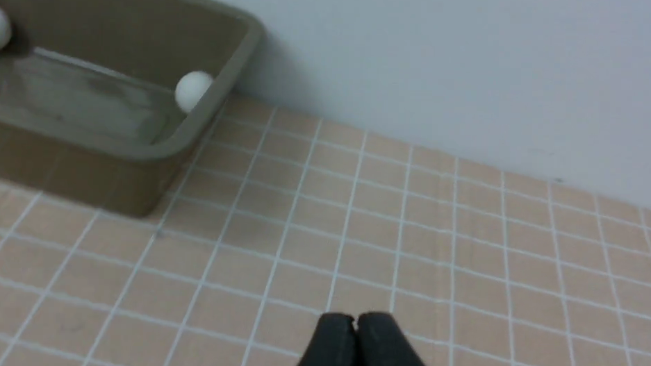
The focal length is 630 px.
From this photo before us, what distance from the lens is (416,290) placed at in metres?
0.494

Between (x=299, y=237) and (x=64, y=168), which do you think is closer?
(x=64, y=168)

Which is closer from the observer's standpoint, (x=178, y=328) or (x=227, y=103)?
(x=178, y=328)

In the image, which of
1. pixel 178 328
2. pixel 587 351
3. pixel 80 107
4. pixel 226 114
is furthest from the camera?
pixel 226 114

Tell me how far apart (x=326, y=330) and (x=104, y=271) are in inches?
15.02

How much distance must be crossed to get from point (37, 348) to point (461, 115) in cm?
41.4

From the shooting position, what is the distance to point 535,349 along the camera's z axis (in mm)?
473

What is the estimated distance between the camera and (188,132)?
44.0 centimetres

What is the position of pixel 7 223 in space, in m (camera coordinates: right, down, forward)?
(-0.232, 0.030, 0.466)

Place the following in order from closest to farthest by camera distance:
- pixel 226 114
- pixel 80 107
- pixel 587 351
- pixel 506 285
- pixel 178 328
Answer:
pixel 178 328
pixel 587 351
pixel 506 285
pixel 80 107
pixel 226 114

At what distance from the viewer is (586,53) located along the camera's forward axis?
0.549 metres

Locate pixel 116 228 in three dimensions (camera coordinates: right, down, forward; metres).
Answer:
(-0.159, 0.034, 0.483)

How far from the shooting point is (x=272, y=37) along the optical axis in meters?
0.599

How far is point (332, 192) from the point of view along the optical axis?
0.561 meters

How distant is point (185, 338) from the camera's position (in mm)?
424

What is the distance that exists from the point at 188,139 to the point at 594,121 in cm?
37.9

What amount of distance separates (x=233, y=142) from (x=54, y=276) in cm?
20.5

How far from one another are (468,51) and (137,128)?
304mm

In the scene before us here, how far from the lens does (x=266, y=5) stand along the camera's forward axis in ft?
1.906

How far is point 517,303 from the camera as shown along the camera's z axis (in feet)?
1.660

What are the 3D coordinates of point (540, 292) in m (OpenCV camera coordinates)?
(0.178, 0.091, 0.519)

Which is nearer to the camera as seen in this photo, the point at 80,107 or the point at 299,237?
the point at 299,237

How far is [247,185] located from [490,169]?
0.819ft
